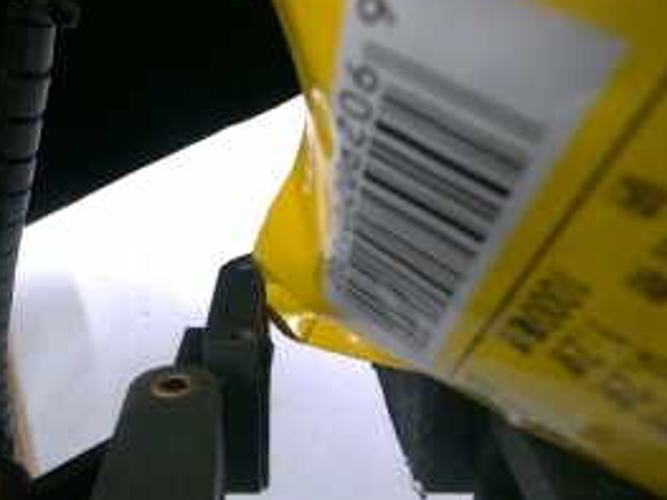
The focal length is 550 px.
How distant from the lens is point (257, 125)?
385 millimetres

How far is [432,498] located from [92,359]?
0.572 ft

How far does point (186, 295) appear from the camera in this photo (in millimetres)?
283

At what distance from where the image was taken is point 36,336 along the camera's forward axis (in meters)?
0.282

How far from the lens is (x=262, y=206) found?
0.322 metres

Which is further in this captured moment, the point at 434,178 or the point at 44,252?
the point at 44,252

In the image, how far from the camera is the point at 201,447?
60mm

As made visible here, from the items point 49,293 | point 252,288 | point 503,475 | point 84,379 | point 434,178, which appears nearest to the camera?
point 434,178

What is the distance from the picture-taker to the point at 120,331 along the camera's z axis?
27.4 centimetres

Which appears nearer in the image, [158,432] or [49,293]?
[158,432]

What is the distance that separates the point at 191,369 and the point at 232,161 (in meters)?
0.300

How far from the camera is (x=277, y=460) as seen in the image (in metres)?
0.212

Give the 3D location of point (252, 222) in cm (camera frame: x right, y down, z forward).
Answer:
(-4.7, -1.6, 31.4)

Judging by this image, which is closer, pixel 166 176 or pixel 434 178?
pixel 434 178

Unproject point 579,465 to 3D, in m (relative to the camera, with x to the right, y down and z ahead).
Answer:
(0.027, 0.024, 0.063)

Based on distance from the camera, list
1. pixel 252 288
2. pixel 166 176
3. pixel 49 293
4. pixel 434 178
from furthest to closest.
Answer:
pixel 166 176, pixel 49 293, pixel 252 288, pixel 434 178

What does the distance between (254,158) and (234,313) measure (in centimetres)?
28.2

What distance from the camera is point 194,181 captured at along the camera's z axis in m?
0.353

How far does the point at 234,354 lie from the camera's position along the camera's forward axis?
8.0cm

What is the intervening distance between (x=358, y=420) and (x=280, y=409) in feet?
0.110

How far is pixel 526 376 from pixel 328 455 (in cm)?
16.5

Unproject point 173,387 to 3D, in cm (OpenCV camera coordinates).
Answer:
(-2.2, 1.9, 7.3)

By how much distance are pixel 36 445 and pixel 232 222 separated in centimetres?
15.4
